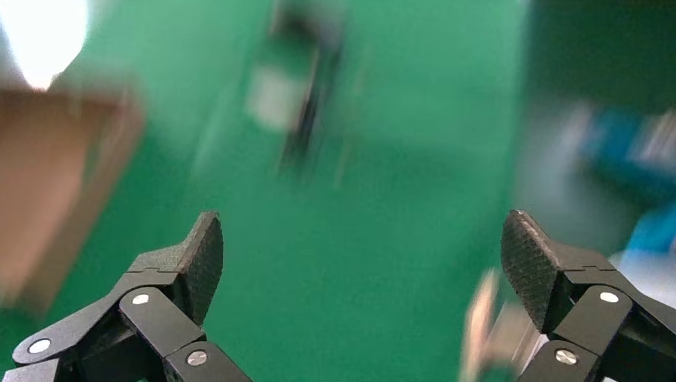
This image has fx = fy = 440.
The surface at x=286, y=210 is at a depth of 0.37 meters.
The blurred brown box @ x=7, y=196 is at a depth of 0.38 meters.
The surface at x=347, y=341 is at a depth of 0.33 meters.
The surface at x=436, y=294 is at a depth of 0.34 meters.
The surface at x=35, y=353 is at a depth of 0.09 meters.
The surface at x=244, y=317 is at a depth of 0.34 meters.
